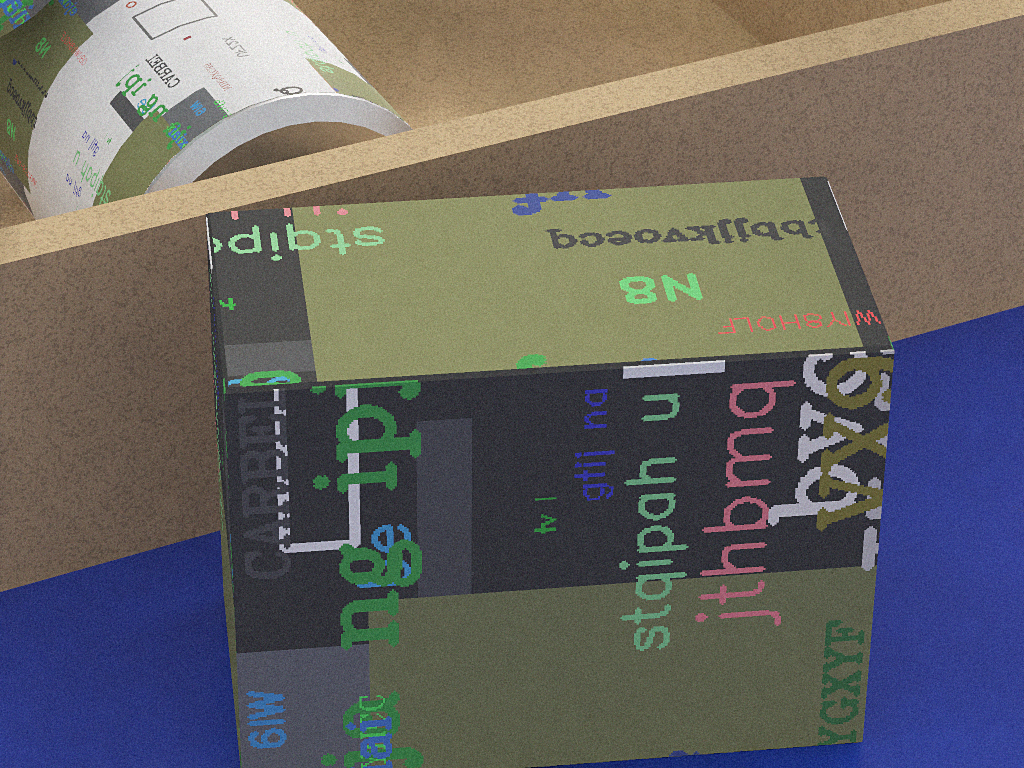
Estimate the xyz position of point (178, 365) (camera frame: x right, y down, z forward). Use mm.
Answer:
(-65, -4, 695)

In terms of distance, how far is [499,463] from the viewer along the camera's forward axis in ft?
2.03

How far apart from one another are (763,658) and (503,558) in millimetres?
55

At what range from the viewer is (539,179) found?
712 mm

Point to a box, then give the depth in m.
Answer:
(547, 475), 0.622 m

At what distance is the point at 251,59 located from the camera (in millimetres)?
725

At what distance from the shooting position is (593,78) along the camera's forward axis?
871 millimetres

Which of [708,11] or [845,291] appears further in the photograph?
[708,11]

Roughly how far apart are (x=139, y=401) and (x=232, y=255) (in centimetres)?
6.6

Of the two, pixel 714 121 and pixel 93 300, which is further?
pixel 714 121

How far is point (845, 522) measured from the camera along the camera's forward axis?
2.088ft

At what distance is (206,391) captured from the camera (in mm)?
701

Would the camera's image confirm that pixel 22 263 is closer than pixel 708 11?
Yes

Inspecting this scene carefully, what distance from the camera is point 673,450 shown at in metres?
0.62

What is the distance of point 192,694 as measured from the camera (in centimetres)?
67.7

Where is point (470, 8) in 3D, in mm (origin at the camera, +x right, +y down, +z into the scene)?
(-11, -95, 901)

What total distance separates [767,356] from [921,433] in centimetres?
14.4

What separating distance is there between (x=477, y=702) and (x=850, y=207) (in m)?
0.16
